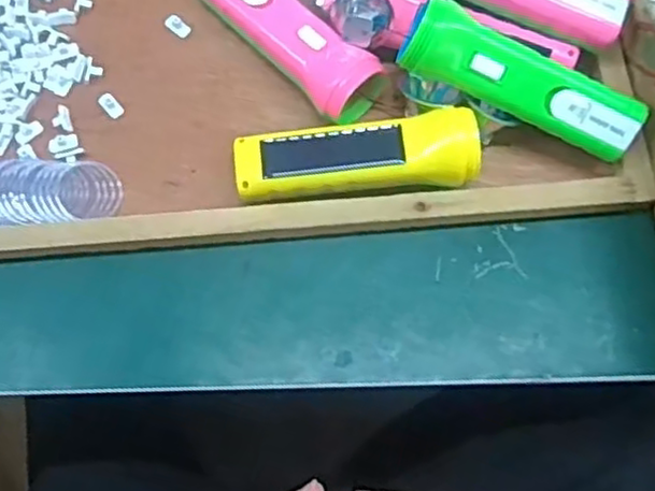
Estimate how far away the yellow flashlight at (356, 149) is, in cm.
48.2
